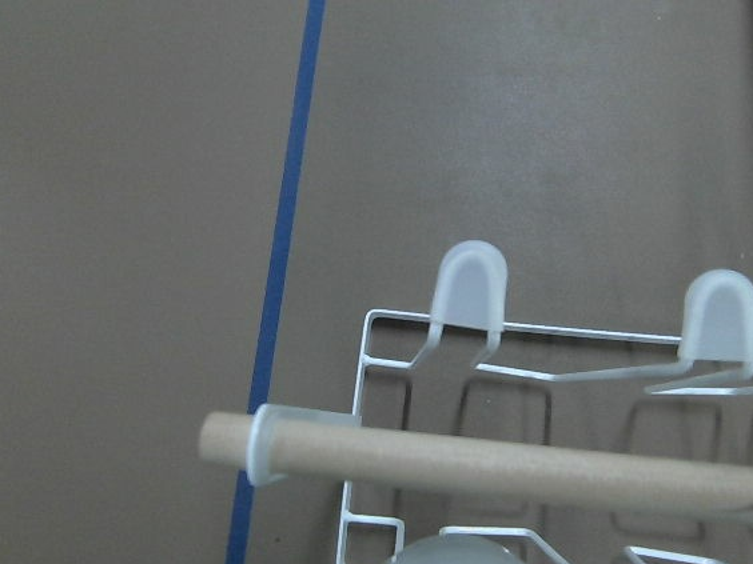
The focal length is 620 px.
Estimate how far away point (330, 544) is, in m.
0.311
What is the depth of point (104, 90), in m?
0.368
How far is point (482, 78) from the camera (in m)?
0.355
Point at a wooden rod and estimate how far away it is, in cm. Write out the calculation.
Position in the image: (397, 459)
Edges: (555, 503), (561, 448)
Apparent size = sqrt((561 - 555)**2 + (503 - 448)**2) = 55 px
Actual size ~ 1.3 cm
Depth = focal length * actual size / apparent size = 620 * 1.3 / 55 = 14.7 cm
